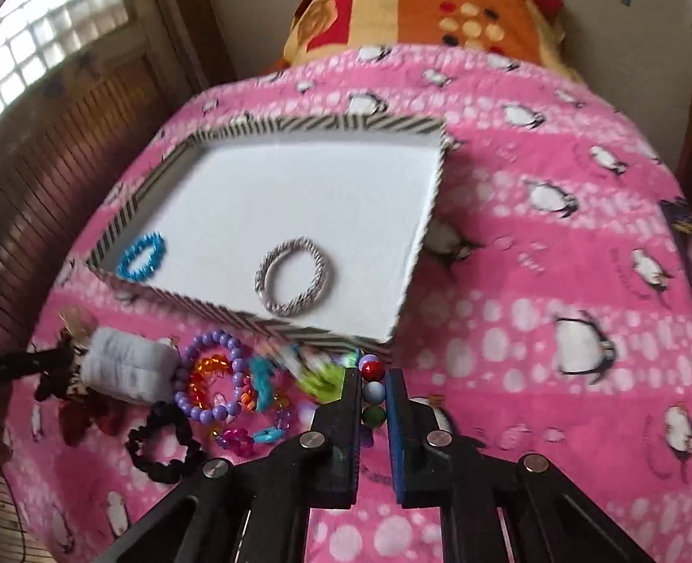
The black scrunchie at (161, 446) has a depth from the camera of 16 cm.
The distance from the camera to the point at (455, 292) is 19 cm.
Taking depth into account, the black scrunchie at (161, 446) and the point at (455, 292) are 23 cm apart.
The distance from the camera to the point at (544, 530) is 4 cm.
Measured from the camera, the point at (392, 79) is 35 cm away.
The picture puts the point at (550, 159) at a depth of 25 cm.
The point at (611, 273) lies at a distance from the point at (550, 159) of about 14 cm.
